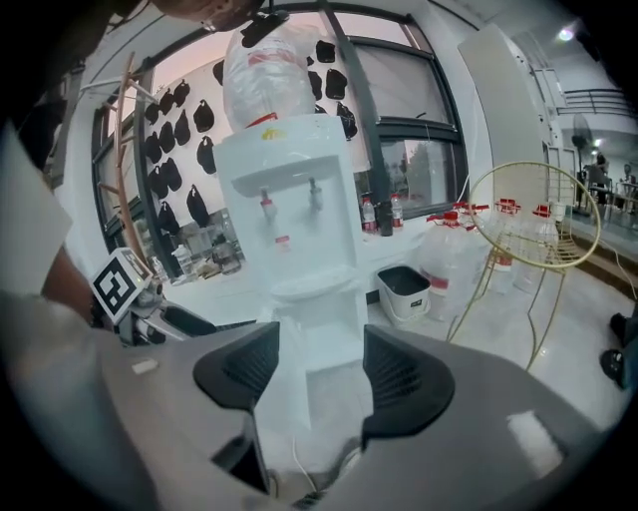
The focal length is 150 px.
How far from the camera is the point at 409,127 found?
2.697 ft

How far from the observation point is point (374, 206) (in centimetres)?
87.9

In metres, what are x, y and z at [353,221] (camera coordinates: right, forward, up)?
(0.076, 0.364, 0.077)

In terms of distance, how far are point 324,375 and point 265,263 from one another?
533mm

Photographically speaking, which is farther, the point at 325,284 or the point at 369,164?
the point at 369,164

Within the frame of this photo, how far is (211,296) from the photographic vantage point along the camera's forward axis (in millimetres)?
746

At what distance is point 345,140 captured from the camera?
11.81 inches

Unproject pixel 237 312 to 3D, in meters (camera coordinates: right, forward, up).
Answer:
(-0.504, 0.793, -0.360)

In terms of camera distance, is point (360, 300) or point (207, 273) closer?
point (360, 300)

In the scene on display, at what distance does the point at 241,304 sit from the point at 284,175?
30.04 inches

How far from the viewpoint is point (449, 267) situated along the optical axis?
523 millimetres

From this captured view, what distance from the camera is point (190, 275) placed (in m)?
0.81

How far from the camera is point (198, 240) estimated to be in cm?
97.2

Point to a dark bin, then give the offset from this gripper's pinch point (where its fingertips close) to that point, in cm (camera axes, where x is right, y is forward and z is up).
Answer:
[404, 290], offset (42.3, 59.6, -14.4)

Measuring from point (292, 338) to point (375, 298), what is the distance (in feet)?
1.86

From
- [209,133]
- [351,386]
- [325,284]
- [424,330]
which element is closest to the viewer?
[325,284]

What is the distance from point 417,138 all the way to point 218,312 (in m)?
1.88

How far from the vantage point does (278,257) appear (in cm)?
39.2

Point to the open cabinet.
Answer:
(334, 394)
